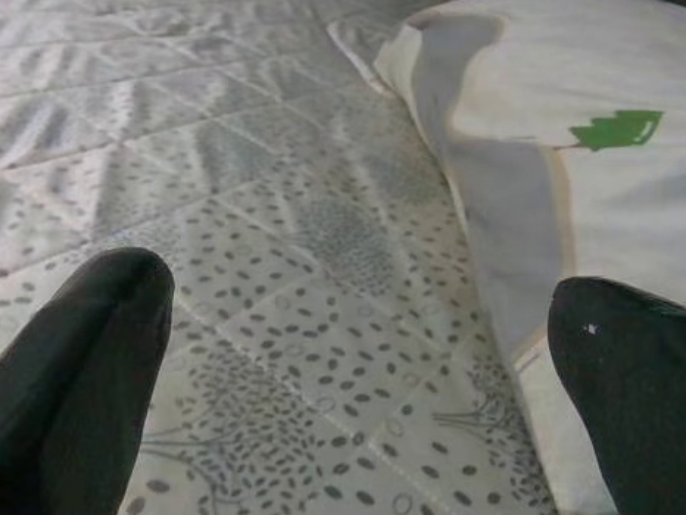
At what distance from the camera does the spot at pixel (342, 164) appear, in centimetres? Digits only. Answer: 51.5
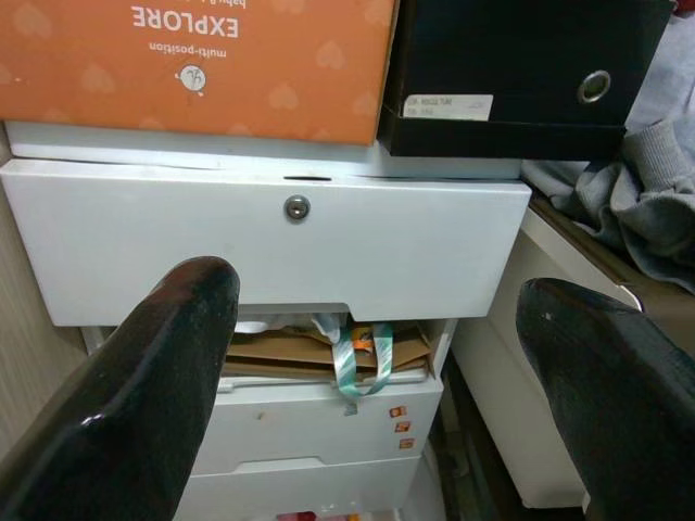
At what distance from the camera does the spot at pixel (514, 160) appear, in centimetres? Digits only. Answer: 38.0
